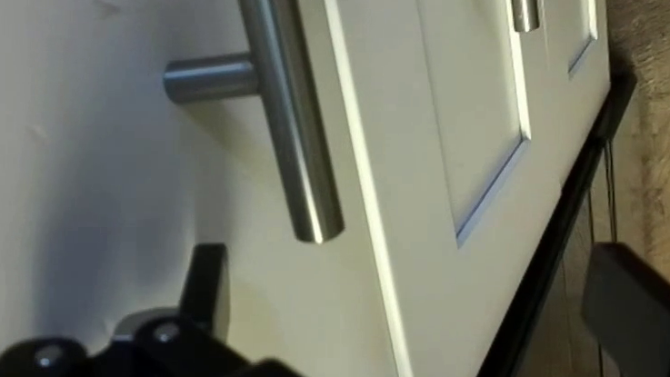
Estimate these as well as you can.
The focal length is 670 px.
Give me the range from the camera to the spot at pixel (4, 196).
approximately 11.3 centimeters
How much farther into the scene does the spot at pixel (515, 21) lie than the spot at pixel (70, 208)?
approximately 22.0 centimeters
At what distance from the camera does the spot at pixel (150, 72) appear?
approximately 14.6 centimeters
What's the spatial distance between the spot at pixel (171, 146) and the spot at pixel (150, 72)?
approximately 1.7 centimeters
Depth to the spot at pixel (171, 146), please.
approximately 15.1 centimeters
